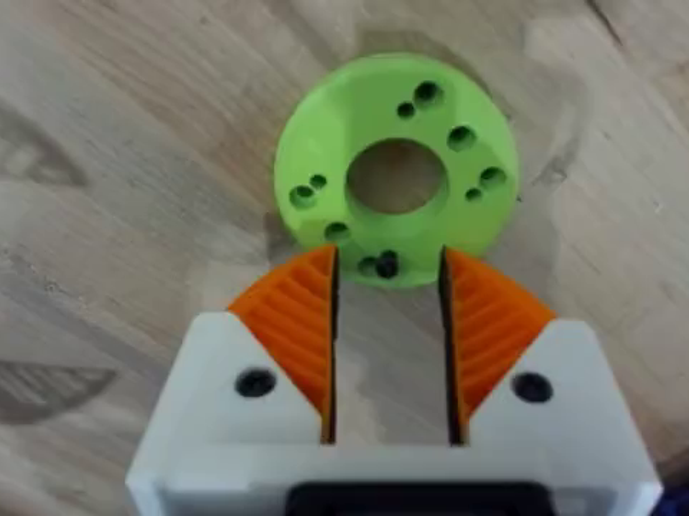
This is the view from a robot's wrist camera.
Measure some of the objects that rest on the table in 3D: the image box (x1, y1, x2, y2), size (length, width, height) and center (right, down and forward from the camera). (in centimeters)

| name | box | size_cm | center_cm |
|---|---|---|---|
| green plastic disc | [274, 53, 520, 288] | [8.4, 8.2, 2.1] | [1.9, -3.1, 19.3] |

